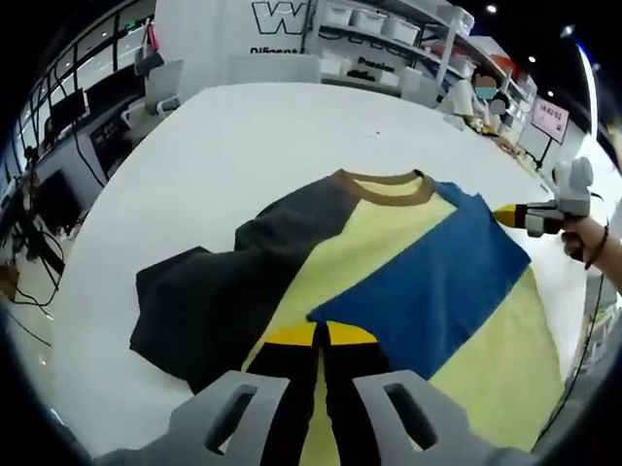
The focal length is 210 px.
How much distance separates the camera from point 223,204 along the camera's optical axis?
18.7cm

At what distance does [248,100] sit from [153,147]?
30.0cm

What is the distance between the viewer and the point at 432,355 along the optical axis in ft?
0.36

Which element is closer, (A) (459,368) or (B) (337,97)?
(A) (459,368)

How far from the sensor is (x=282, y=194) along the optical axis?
0.672 feet

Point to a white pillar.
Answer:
[203, 39]

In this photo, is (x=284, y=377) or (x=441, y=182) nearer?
(x=284, y=377)

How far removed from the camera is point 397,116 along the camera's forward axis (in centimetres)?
51.4

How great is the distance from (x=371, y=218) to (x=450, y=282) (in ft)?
0.32

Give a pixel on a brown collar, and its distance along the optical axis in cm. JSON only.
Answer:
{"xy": [384, 190], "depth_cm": 22.5}

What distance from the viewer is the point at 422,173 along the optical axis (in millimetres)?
262

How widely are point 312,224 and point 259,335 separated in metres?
0.09

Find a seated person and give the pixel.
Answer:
(480, 97)

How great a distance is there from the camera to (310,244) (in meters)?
0.15

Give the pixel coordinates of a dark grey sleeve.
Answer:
[215,292]

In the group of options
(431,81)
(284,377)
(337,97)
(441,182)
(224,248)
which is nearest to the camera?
(284,377)

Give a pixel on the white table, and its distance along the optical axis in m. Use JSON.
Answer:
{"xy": [243, 155], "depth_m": 0.249}

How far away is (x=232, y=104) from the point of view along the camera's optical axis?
425 millimetres

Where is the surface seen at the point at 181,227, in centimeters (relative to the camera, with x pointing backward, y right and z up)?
(-16.2, -12.5, 0.5)

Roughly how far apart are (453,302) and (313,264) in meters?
0.12

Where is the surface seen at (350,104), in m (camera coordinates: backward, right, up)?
(-0.513, 0.100, 0.376)

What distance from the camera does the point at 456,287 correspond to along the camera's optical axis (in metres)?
0.15
